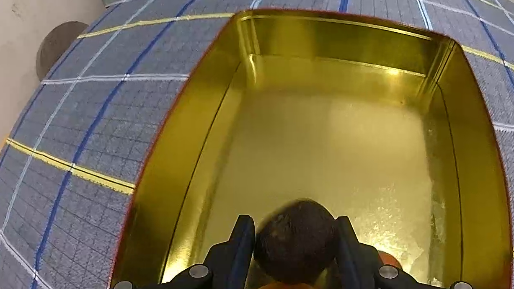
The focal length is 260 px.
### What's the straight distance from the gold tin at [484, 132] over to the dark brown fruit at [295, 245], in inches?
4.8

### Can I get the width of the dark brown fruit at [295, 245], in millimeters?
39

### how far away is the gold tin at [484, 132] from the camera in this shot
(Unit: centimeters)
11.9

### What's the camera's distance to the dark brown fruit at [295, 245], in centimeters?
10.4

